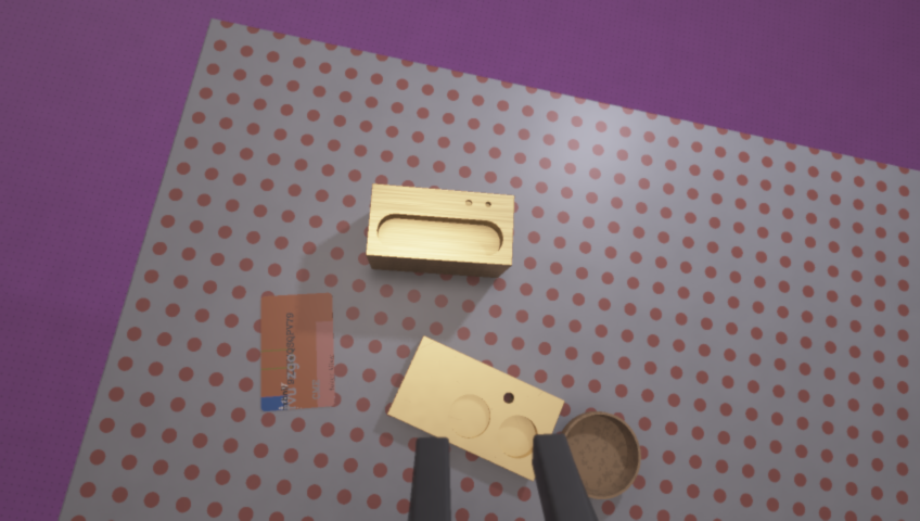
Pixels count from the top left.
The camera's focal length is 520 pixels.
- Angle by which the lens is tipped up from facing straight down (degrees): 12°
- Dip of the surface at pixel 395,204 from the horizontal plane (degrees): 0°
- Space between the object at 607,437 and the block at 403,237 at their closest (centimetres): 12 centimetres
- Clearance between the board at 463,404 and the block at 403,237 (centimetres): 5 centimetres
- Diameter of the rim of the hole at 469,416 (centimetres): 3 centimetres
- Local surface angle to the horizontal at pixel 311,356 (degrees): 0°
